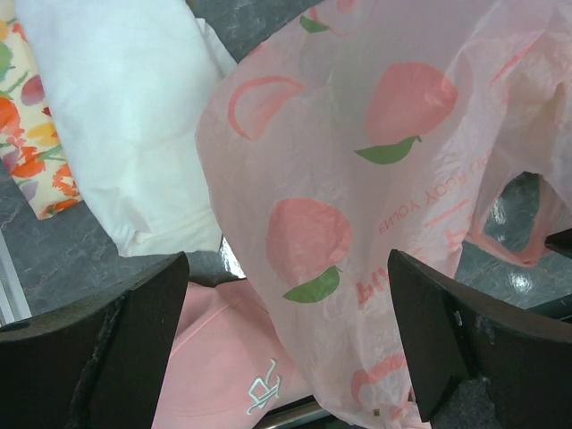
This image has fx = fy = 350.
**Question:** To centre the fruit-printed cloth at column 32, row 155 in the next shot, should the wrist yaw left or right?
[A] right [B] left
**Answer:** B

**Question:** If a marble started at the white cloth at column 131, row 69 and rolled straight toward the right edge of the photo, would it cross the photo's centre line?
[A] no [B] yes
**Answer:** B

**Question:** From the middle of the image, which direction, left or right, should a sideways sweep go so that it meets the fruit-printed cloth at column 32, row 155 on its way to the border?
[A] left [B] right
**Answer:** A

